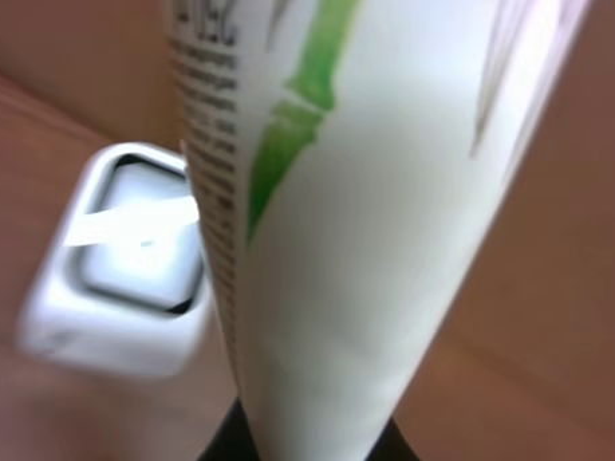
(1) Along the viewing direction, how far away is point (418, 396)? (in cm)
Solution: It's roughly 37.1 cm from the lens.
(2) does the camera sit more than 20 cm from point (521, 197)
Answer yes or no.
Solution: yes
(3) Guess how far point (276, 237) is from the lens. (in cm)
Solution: 5.9 cm or so.
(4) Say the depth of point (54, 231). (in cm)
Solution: Close to 30.0 cm.
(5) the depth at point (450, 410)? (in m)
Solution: The depth is 0.379 m.
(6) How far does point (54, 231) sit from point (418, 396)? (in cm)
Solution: Just about 31.3 cm.
